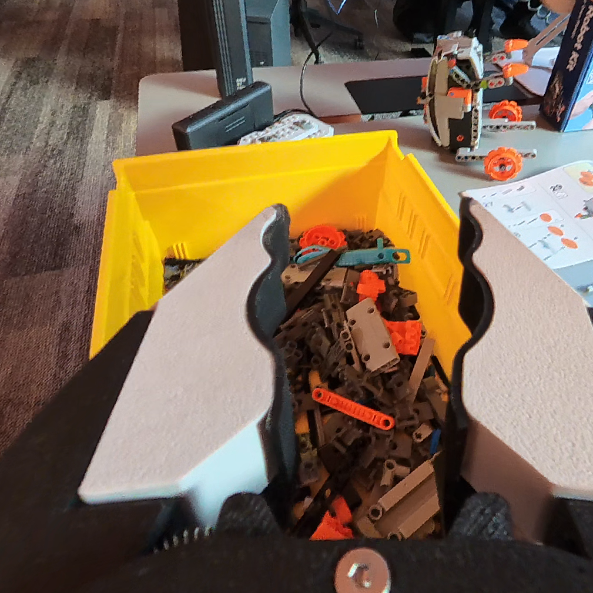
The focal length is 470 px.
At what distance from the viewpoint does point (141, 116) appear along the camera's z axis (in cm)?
59.1

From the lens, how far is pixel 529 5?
2.255m

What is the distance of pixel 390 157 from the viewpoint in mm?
376

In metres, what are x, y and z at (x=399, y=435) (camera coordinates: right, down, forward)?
(0.069, 0.086, 0.304)

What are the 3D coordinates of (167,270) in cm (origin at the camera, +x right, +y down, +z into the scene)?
(-9.8, -2.5, 40.5)

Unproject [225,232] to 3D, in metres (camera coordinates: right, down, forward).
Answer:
(-0.053, -0.057, 0.404)

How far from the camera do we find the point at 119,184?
34.3cm

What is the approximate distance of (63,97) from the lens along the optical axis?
2101 millimetres

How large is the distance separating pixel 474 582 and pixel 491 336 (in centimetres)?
4.2

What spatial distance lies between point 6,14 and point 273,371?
3.435m

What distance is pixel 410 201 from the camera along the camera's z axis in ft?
1.145

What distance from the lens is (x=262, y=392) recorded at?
3.13 inches

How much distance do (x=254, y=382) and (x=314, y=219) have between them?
1.119ft

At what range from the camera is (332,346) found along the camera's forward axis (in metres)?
0.327

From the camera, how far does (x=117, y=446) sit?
0.249 ft

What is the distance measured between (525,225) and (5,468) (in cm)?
45.7
